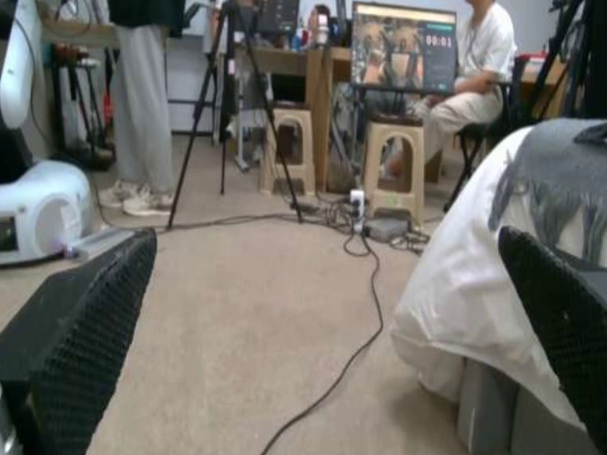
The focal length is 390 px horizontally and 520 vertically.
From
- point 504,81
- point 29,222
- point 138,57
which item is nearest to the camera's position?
point 29,222

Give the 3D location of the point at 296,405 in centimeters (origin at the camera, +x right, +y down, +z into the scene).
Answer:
(-1.6, 31.3, 90.8)

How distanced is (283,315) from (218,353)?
0.259 m

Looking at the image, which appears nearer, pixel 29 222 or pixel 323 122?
pixel 29 222

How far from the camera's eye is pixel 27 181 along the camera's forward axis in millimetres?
1368

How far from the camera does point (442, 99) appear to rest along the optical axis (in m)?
2.327

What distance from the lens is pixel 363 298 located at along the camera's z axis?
1.386 meters

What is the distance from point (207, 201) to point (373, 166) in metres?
0.906

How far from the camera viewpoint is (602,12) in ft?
3.143

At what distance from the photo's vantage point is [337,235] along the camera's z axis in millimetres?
1894

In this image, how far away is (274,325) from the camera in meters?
1.179

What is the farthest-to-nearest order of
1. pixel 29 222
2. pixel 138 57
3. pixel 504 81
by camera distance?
pixel 504 81 → pixel 138 57 → pixel 29 222

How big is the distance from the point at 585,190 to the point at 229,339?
2.801ft

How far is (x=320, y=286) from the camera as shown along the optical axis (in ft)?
4.702

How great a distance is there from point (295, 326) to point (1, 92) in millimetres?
1114

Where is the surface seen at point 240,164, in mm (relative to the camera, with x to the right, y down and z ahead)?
(-454, -339, 2814)

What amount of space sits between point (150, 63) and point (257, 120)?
3.424 ft

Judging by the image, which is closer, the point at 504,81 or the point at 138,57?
the point at 138,57

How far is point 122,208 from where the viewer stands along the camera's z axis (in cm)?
190.4

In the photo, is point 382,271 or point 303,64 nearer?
point 382,271

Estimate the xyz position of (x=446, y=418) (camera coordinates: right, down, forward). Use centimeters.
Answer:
(33.9, 34.2, 92.9)

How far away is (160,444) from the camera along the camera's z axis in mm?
753

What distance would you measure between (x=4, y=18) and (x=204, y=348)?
1.143 m
